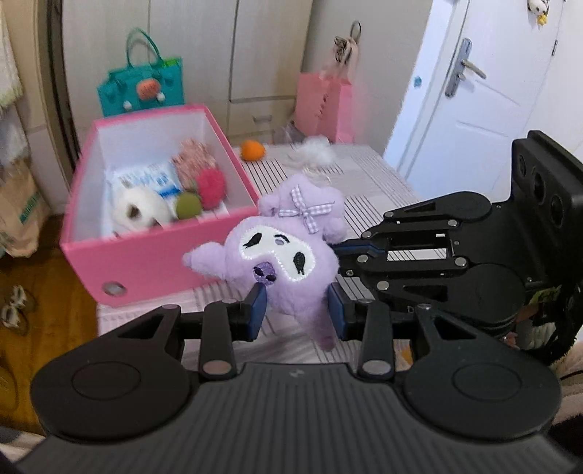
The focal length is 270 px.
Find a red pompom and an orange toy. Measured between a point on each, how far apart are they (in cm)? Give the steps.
Red pompom: at (210, 184), depth ~ 37.4 cm
Orange toy: at (252, 150), depth ~ 49.9 cm
Offset in the image plane ~ 9.3 cm
Depth offset = 49.9 - 37.4 = 12.5 cm
Distance = sqrt(offset in the image plane**2 + depth offset**2) = sqrt(9.3**2 + 12.5**2) = 15.6 cm
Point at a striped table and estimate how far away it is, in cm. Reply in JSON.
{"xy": [368, 182], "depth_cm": 54.4}
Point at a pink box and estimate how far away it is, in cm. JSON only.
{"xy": [153, 263], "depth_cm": 23.9}
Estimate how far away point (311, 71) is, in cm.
111.9
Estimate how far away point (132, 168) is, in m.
0.431
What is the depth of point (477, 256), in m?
0.134
